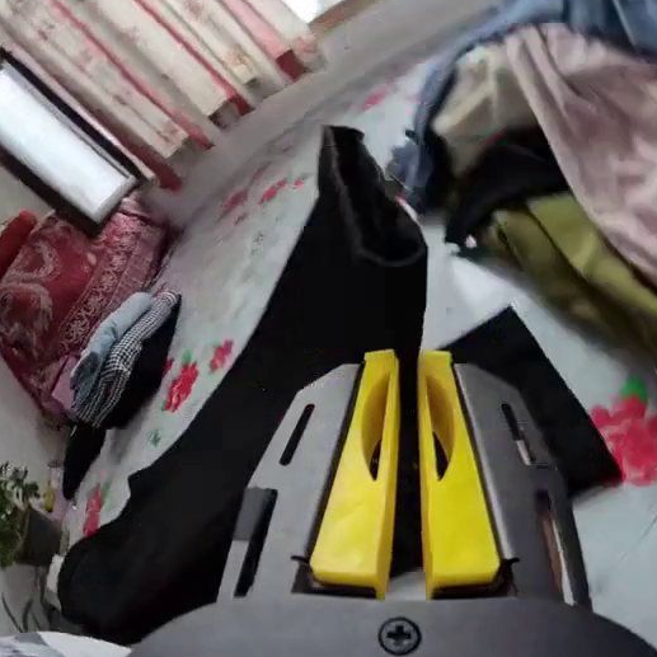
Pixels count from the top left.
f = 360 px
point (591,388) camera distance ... 24.8 cm.
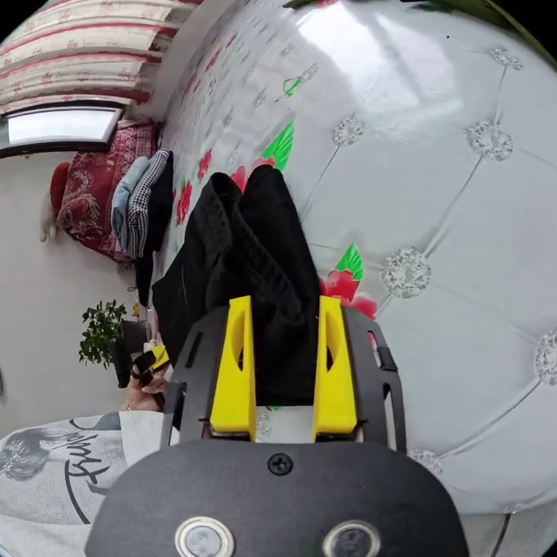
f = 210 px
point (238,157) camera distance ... 31.7 cm.
